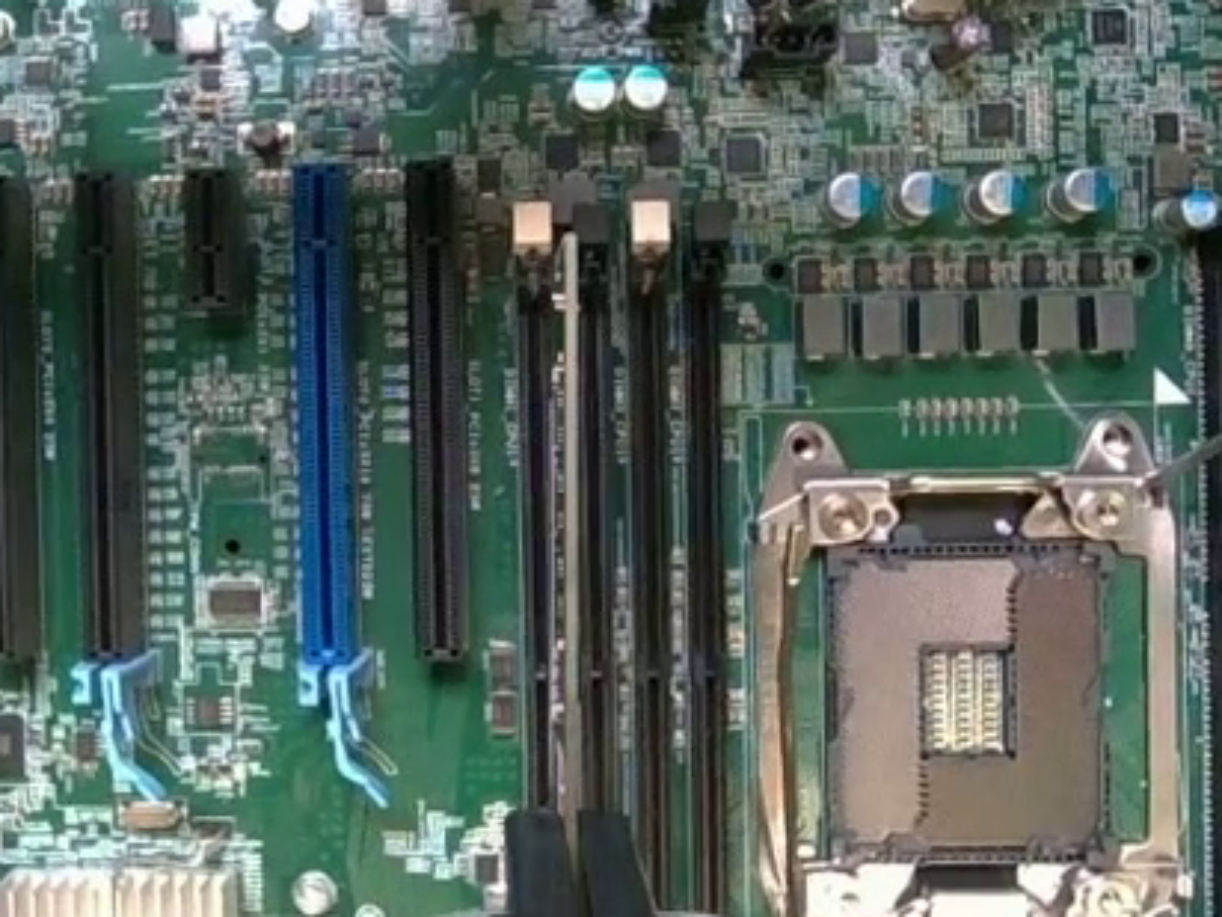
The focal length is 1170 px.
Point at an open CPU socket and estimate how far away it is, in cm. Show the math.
Pixel: (968, 698)
Opposite edges: (754, 704), (1178, 704)
Size in pixels = 1178 − 754 = 424 px
Actual size ≈ 7.7 cm
Distance = focal length × actual size ÷ size in pixels = 1170 × 7.7 ÷ 424 = 21.2 cm
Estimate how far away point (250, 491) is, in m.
0.221
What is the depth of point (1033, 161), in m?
0.213
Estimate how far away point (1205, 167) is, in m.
0.212
